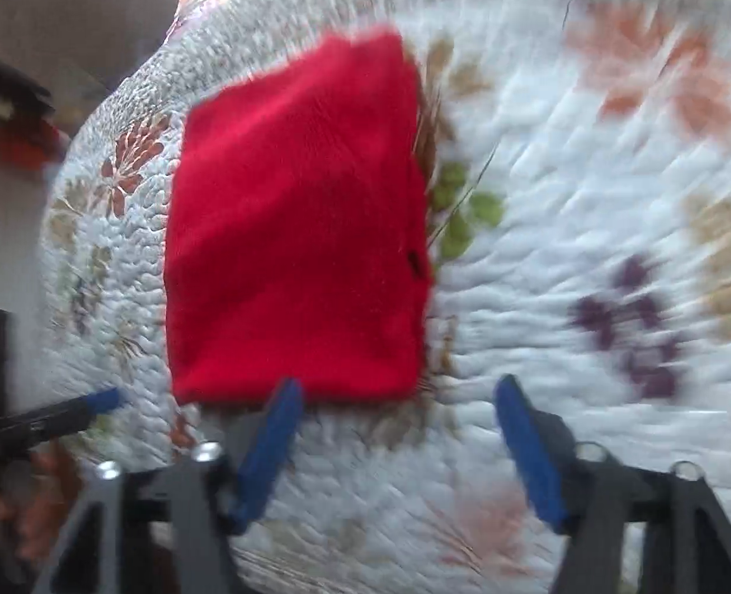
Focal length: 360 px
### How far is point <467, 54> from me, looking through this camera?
0.212 m

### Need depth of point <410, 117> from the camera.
0.220 m

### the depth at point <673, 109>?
0.154 m

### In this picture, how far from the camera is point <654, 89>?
0.160 m

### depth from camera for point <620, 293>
0.163 m

